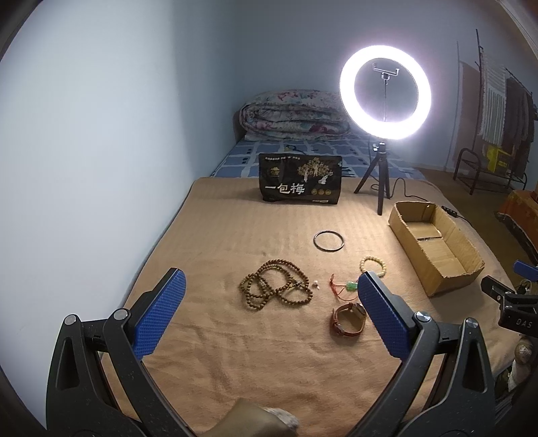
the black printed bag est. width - 0.13 m
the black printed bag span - 0.24 m
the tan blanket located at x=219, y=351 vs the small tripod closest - the tan blanket
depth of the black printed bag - 0.58 m
